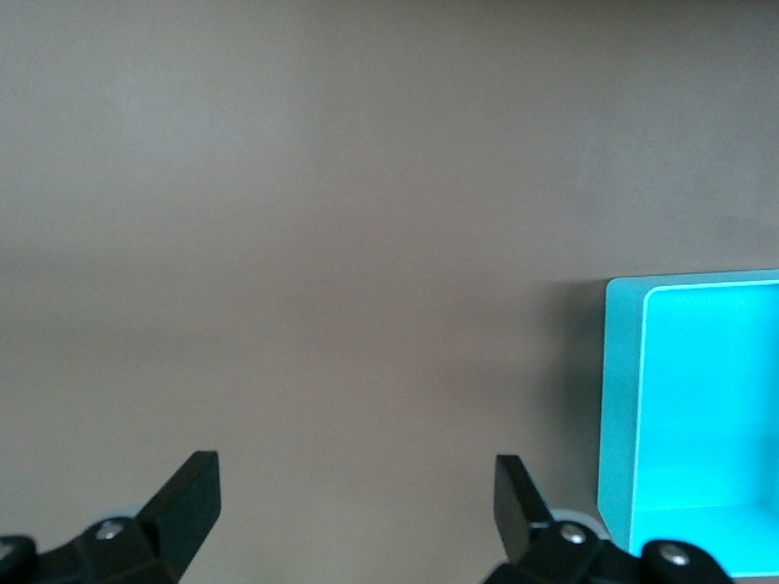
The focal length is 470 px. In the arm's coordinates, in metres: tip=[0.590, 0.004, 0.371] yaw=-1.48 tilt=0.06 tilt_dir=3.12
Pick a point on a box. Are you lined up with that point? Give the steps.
Box: at (625, 402)
Going straight down, the gripper lands at: (381, 289)
Error right in the image: about 0.260 m
Error up in the image: about -0.116 m
Image right, in the arm's axes = (cos(yaw), sin(yaw)) = (cos(-1.48), sin(-1.48)) = (0.091, -0.996)
Image up, in the arm's axes = (-sin(yaw), cos(yaw)) = (0.996, 0.091)
Move = error right * image right + error up * image up = 0.260 * (0.091, -0.996) + (-0.116) * (0.996, 0.091) = (-0.092, -0.270) m
Goal = tip + move = (0.590, 0.004) + (-0.092, -0.270) = (0.498, -0.266) m
Distance to move = sqrt((-0.092)^2 + (-0.270)^2) = 0.285 m
Lined up (within 0.02 m)? 0.285 >= 0.02, so no
